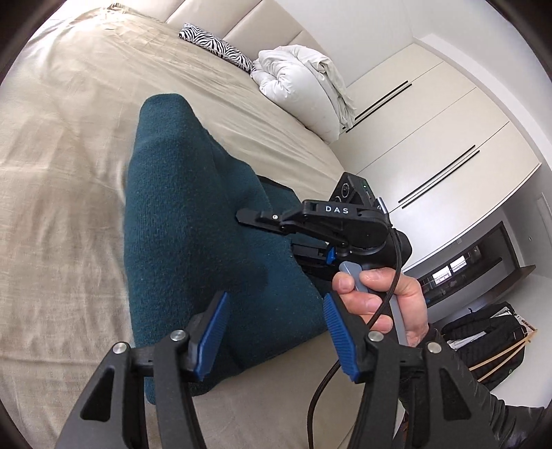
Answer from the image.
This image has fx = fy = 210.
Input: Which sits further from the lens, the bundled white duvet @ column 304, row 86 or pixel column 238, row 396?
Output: the bundled white duvet @ column 304, row 86
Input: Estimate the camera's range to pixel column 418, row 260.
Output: 148 cm
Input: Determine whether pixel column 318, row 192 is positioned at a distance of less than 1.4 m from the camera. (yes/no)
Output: yes
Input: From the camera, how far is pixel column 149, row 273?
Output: 12 cm
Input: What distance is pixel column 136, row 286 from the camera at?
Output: 11 cm
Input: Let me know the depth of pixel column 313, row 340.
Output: 24 cm
